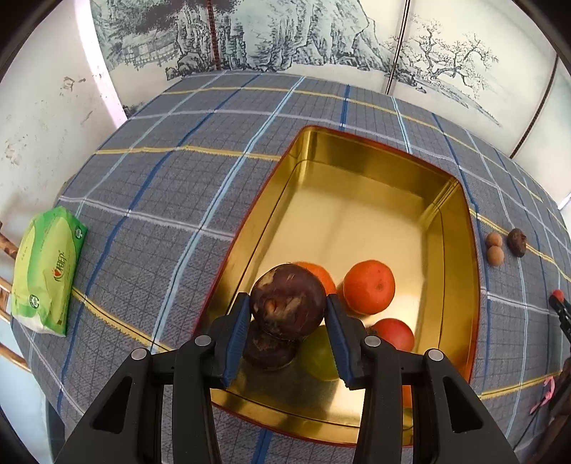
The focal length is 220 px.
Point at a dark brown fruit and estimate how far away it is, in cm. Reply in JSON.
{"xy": [288, 297], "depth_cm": 10.6}
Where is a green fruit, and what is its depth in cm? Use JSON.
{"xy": [316, 355], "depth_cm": 11.4}
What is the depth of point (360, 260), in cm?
17.9
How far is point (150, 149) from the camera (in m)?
0.257
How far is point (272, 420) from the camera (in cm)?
11.6
